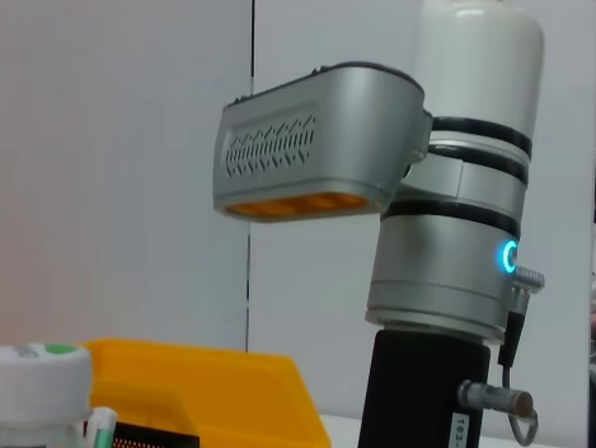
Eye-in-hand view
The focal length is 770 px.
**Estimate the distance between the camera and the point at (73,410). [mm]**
220 mm

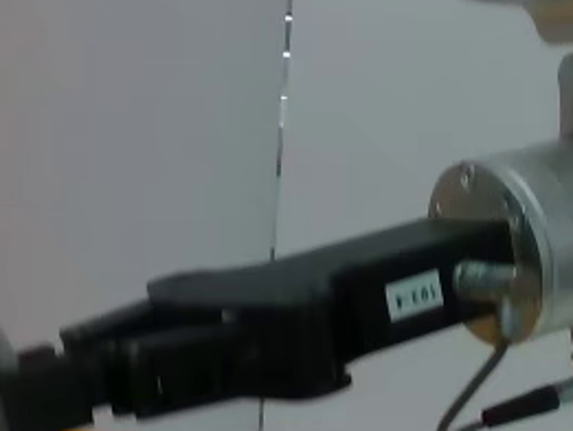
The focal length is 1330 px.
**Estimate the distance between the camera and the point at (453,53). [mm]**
895 mm

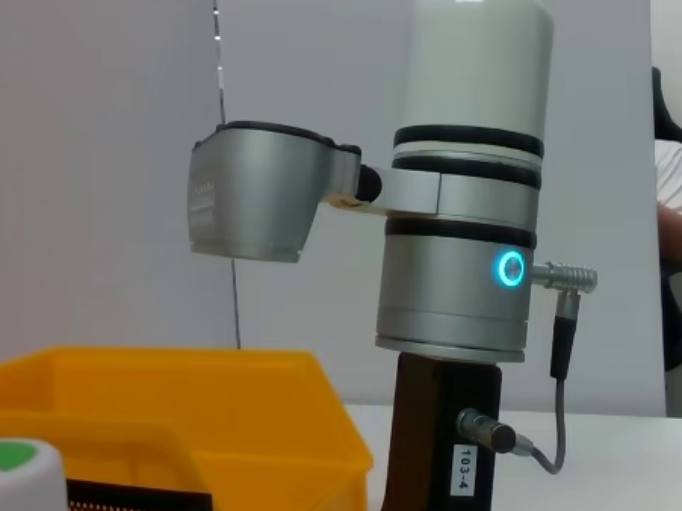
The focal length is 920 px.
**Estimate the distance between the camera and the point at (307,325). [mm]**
905 mm

